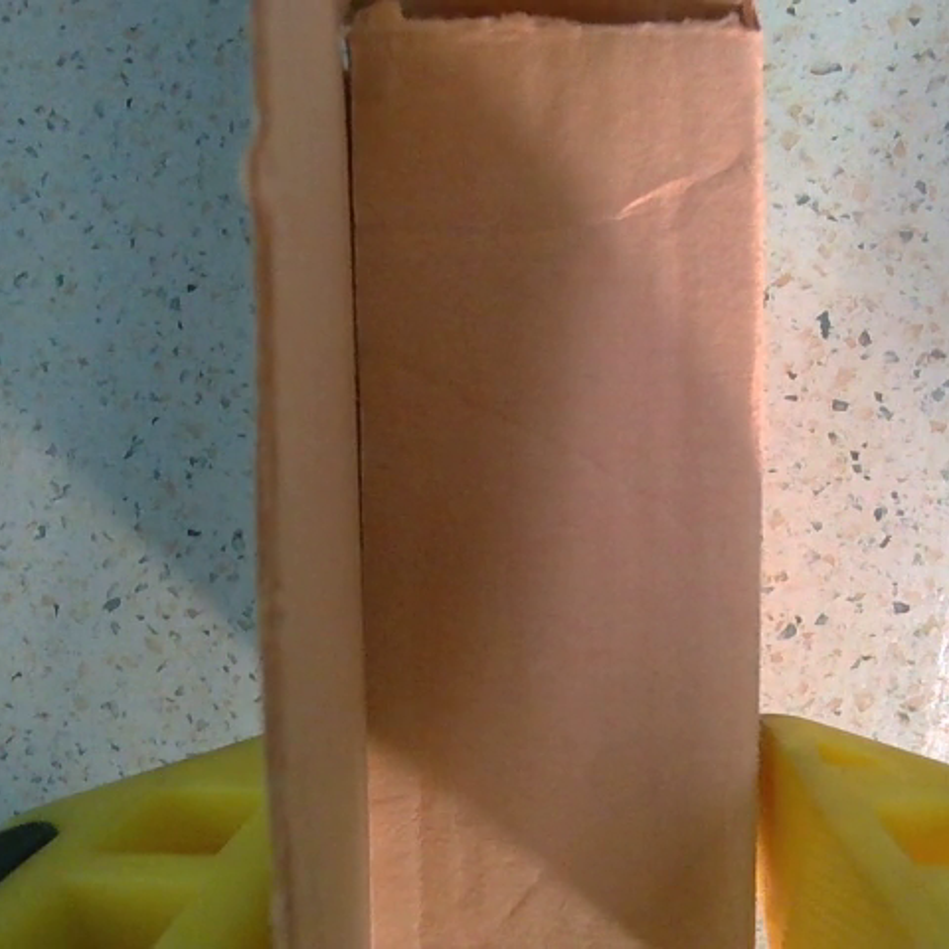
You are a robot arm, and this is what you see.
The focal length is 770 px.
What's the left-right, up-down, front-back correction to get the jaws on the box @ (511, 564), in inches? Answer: 0.2 inches left, 1.3 inches up, 0.2 inches back.
